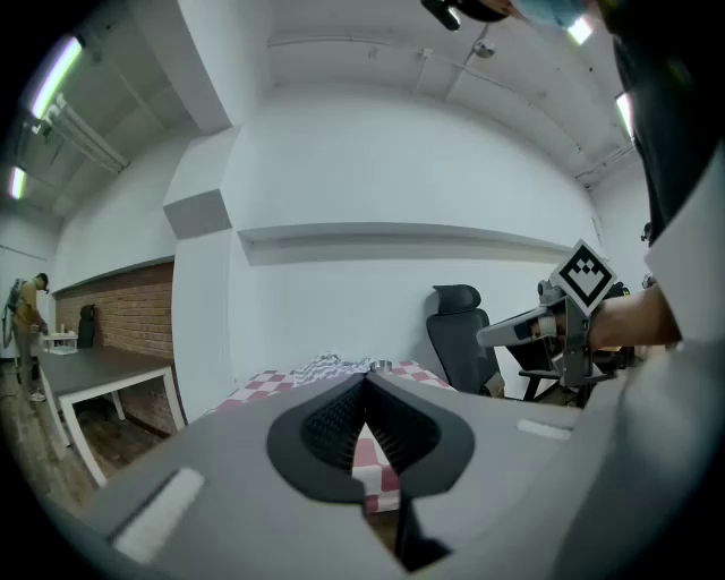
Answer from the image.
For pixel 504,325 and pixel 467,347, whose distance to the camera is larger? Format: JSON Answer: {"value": "pixel 467,347"}
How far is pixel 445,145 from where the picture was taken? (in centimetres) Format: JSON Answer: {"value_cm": 96.1}
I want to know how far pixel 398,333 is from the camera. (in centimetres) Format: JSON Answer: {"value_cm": 91.6}
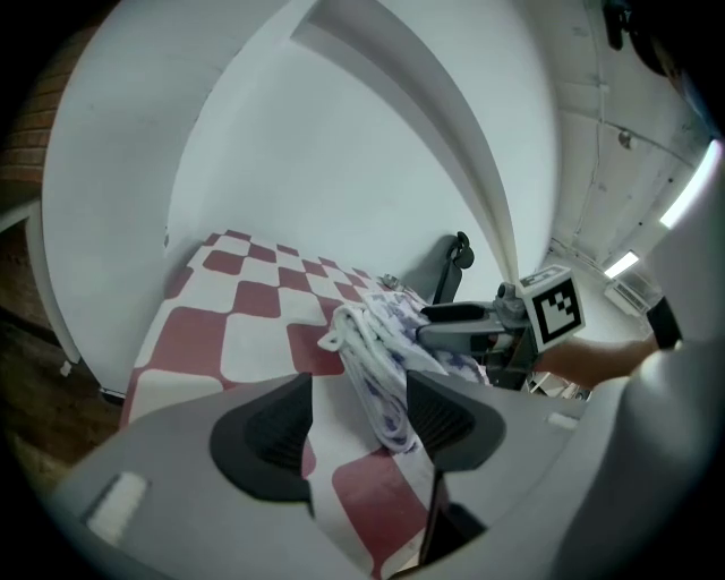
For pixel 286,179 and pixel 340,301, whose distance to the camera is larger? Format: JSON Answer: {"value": "pixel 286,179"}
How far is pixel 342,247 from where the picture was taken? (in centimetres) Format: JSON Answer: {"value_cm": 62.1}
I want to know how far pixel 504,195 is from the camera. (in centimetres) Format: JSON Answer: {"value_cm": 70.3}
